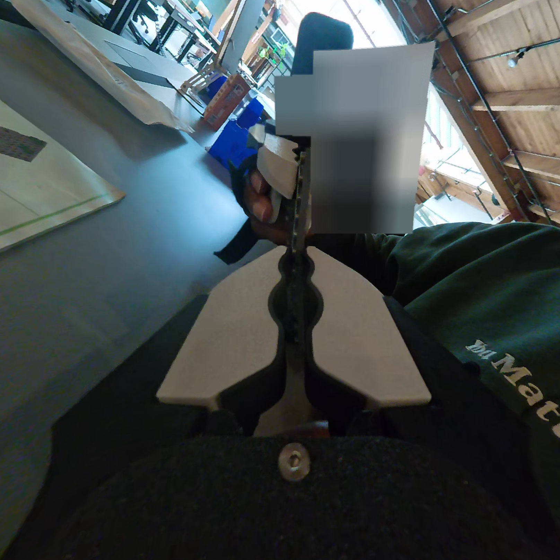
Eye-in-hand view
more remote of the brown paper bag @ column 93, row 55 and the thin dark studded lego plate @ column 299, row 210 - The brown paper bag
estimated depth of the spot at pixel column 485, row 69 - 368.8 cm
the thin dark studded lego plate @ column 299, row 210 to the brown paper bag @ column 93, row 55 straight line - 47.5 cm
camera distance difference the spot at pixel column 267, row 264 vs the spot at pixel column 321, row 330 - 2.9 cm
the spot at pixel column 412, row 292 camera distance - 36.0 cm
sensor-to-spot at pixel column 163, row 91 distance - 82.8 cm
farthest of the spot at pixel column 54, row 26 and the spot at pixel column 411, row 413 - The spot at pixel column 54, row 26
